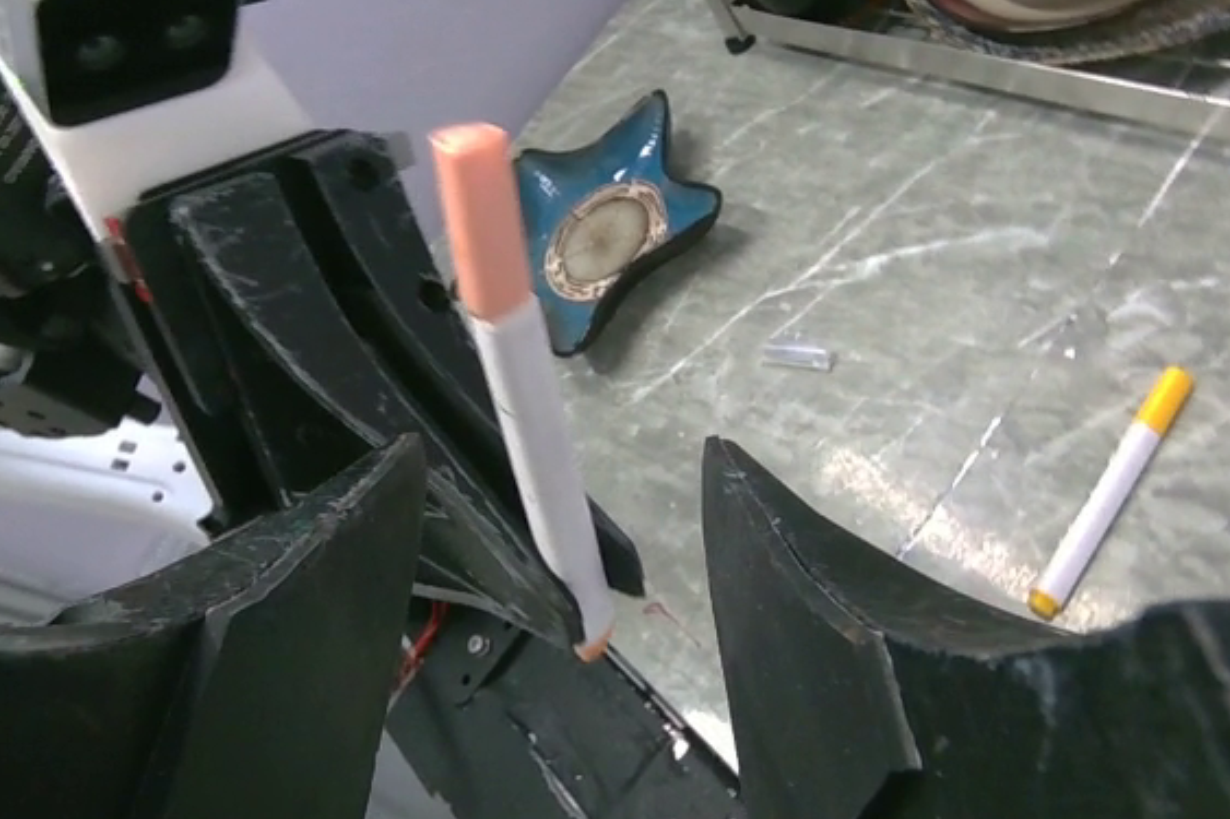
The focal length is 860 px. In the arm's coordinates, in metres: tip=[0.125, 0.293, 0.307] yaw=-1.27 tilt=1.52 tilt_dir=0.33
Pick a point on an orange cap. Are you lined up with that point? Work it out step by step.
Orange cap: at (477, 184)
Spot straight below the gripper: (983, 760)
Gap right in the image ≈ 0.011 m (measured in the arm's xy plane; from this camera angle, the point appears left of the landing spot)
Gap up in the image ≈ 0.027 m
Image right, in the arm's axes = (cos(yaw), sin(yaw)) = (cos(-1.27), sin(-1.27)) = (0.296, -0.955)
Image up, in the arm's axes = (-sin(yaw), cos(yaw)) = (0.955, 0.296)
Move = gap right × image right + gap up × image up = 0.011 × (0.296, -0.955) + 0.027 × (0.955, 0.296) = (0.029, -0.003) m
Goal = tip + move = (0.125, 0.293) + (0.029, -0.003) = (0.154, 0.290) m
Length of the move = √(0.029² + (-0.003)²) = 0.029 m
Lined up (within 0.02 m)? 0.029 ≥ 0.02, so no
